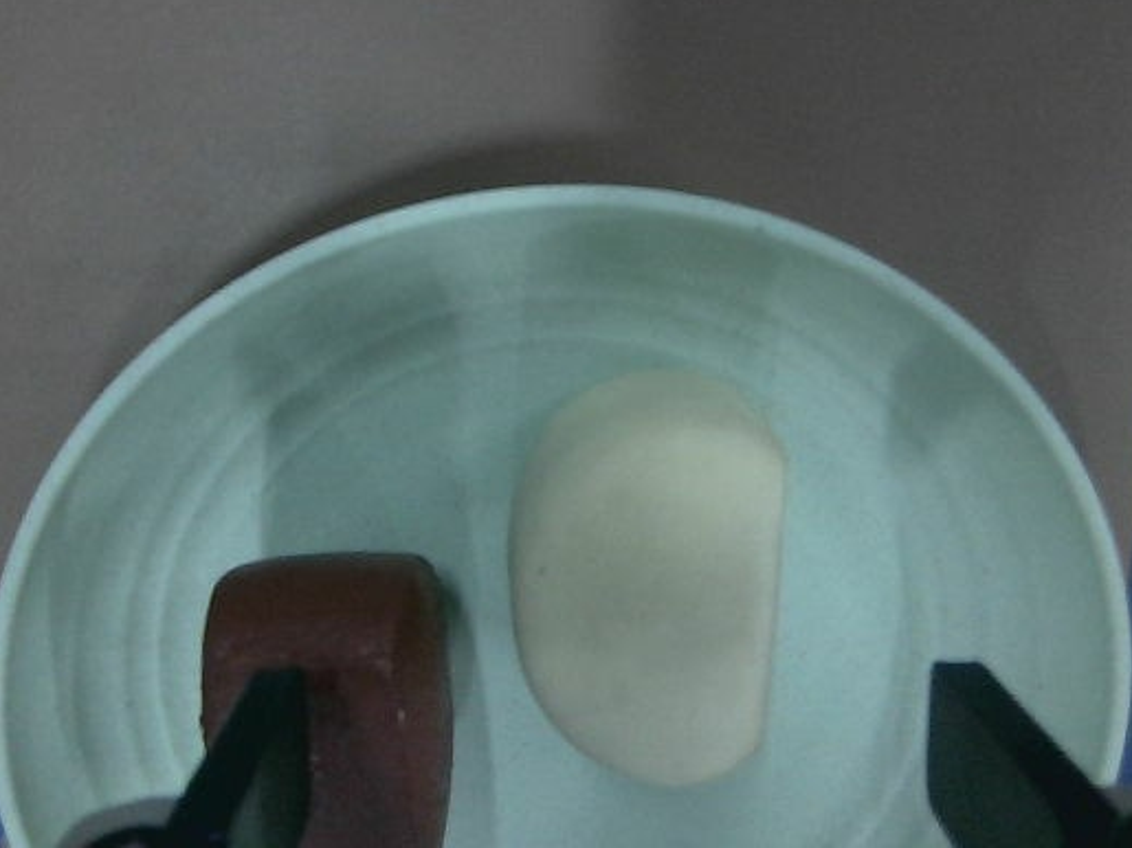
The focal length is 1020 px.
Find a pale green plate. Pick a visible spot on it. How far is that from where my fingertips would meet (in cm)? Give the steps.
Where the fingertips would meet: at (609, 689), depth ≈ 16.0 cm
Pale green plate: at (352, 398), depth ≈ 18.3 cm
Ahead = object depth − fingertip depth = 18.3 − 16.0 = 2.3 cm
Right of the fingertips ≈ -4.5 cm
Down from the fingertips ≈ -4.4 cm
Straight-line distance = √(ahead² + right² + down²) = √(2.3² + (-4.5)² + (-4.4)²) = 6.7 cm
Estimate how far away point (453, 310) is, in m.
0.177
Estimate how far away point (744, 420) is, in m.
0.160
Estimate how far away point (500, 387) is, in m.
0.184
